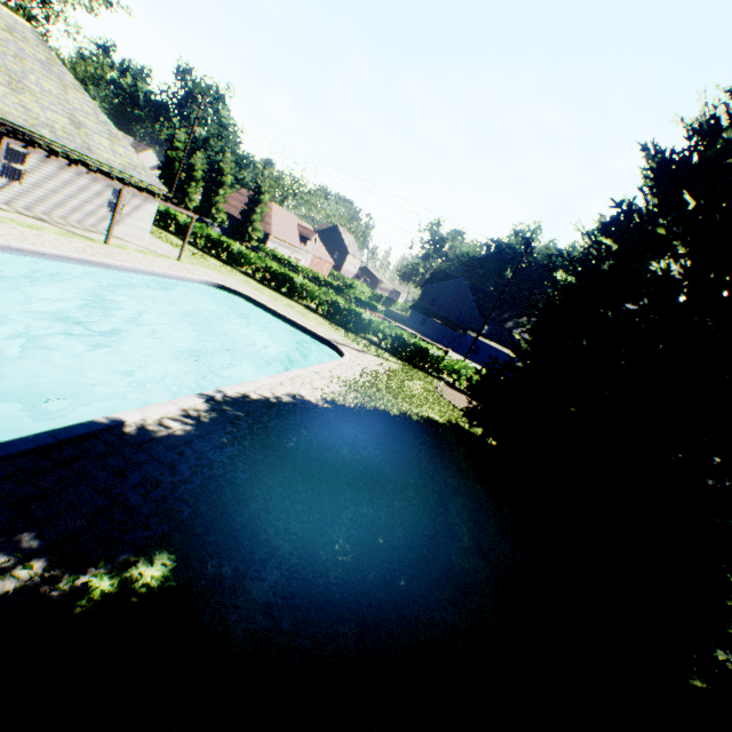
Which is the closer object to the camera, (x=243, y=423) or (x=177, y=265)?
(x=243, y=423)

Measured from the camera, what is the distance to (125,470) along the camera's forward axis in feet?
19.2

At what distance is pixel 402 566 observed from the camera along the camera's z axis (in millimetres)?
6590

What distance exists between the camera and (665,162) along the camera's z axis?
9.71m

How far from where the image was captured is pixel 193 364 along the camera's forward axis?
55.4ft

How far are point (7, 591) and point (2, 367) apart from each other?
9.41 meters

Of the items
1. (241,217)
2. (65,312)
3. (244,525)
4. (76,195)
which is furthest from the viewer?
(241,217)

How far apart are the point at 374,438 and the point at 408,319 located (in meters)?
54.5

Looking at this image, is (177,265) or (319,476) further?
(177,265)

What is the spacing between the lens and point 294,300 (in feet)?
99.2

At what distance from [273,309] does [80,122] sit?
43.4 feet

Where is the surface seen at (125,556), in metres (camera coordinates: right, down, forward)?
(-3.03, 2.40, 4.61)

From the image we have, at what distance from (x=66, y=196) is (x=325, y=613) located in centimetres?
2330

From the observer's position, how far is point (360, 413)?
13.2 metres

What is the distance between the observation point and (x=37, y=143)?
1482 centimetres

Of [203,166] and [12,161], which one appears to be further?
[203,166]

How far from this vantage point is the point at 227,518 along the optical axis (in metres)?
5.84

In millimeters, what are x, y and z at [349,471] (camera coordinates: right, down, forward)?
(-406, 2590, 8961)

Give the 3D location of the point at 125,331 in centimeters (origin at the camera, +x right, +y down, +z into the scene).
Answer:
(-1093, -158, 1661)

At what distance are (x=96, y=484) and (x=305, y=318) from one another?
20330 mm

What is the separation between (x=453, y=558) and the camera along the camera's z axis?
2.54 m

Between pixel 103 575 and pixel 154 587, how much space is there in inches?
23.0

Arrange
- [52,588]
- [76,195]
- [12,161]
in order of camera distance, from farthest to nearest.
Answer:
[76,195] → [12,161] → [52,588]
